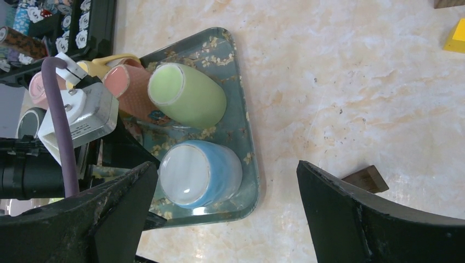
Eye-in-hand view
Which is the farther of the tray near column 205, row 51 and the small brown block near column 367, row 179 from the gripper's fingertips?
The tray.
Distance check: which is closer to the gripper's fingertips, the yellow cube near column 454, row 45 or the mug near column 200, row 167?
The mug.
